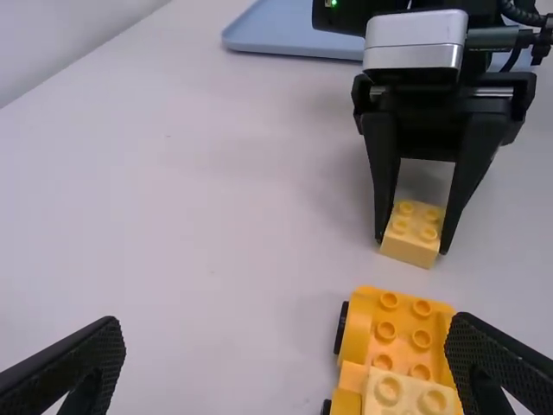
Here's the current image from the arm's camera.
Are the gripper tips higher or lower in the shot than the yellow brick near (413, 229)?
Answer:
Lower
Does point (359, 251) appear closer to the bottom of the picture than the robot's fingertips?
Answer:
No
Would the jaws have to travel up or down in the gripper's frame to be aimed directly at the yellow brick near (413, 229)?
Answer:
Down
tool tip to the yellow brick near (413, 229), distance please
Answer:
Around 14 cm
